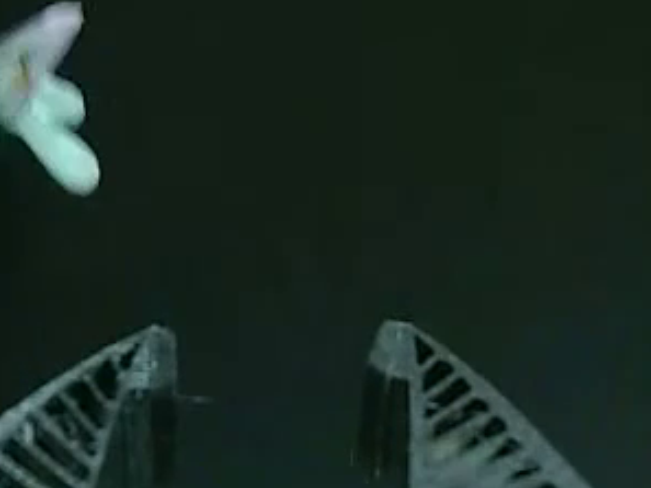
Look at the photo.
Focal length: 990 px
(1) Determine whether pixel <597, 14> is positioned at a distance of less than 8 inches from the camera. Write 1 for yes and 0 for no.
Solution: 0
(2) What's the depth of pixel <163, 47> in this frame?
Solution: 14.4 inches.
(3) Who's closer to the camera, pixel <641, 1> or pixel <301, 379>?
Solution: Pixel <301, 379>.
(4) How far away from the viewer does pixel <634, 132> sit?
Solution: 14.8 inches.
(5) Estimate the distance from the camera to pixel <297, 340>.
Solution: 13.3 inches.
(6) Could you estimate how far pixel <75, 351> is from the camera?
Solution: 13.0 inches.
